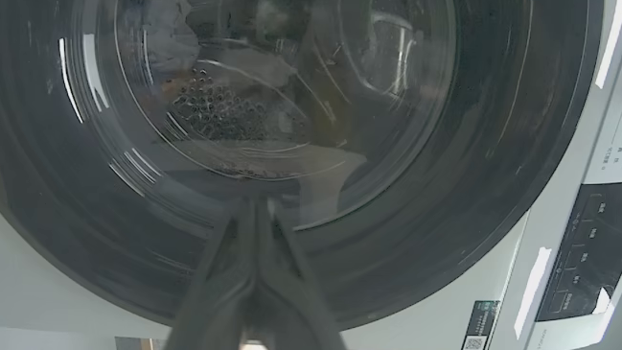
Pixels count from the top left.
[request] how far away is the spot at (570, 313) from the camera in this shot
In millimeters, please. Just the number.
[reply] 435
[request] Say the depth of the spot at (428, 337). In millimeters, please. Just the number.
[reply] 447
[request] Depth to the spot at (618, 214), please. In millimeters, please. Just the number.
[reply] 380
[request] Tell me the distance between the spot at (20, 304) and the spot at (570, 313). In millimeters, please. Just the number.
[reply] 466
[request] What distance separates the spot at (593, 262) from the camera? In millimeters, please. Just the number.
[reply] 405
